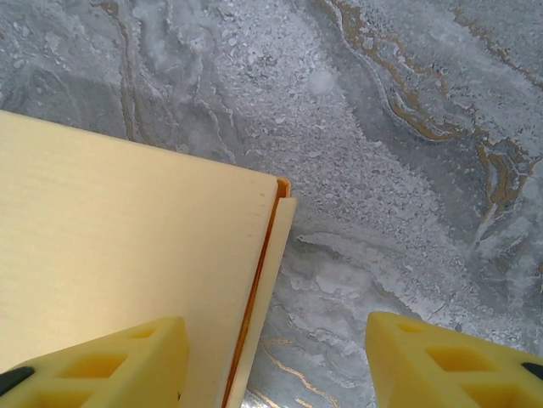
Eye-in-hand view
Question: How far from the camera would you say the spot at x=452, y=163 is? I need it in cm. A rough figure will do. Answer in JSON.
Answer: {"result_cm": 15}

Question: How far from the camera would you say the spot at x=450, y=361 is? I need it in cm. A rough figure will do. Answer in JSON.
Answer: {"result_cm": 7}

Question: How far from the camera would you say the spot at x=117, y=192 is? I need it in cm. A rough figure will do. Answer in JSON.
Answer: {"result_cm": 11}

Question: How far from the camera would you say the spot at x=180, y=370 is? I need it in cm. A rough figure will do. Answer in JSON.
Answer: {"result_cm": 9}

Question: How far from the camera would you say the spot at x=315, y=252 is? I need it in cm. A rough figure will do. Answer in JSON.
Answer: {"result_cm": 15}

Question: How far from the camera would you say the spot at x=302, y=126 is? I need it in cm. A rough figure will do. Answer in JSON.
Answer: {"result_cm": 16}

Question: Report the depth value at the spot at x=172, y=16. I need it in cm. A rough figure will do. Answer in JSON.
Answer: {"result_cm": 16}

